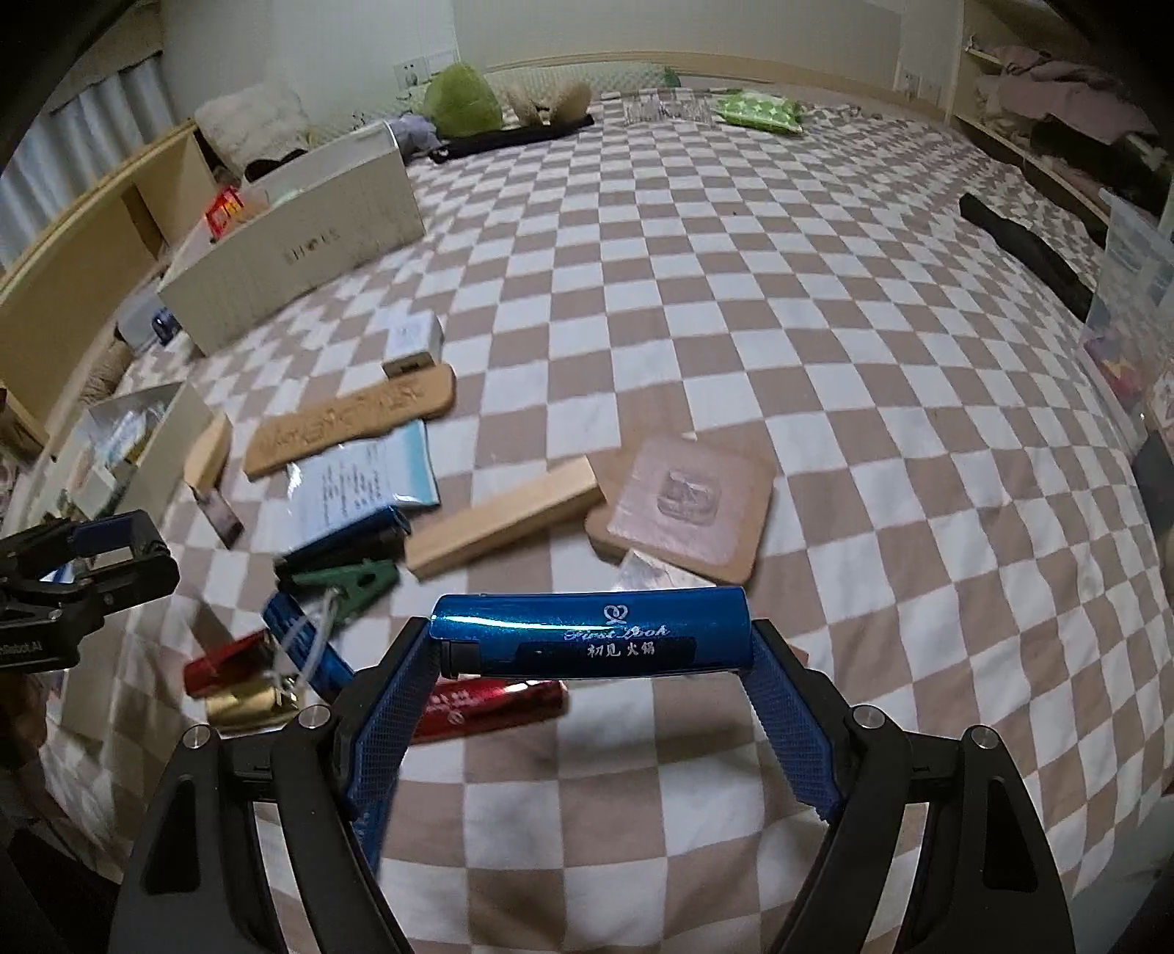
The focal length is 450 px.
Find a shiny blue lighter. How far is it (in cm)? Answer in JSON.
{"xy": [650, 630], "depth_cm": 10.1}
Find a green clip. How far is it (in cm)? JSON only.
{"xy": [360, 584], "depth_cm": 19.5}
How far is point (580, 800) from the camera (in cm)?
14.7
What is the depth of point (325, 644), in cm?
18.3
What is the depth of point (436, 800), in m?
0.15
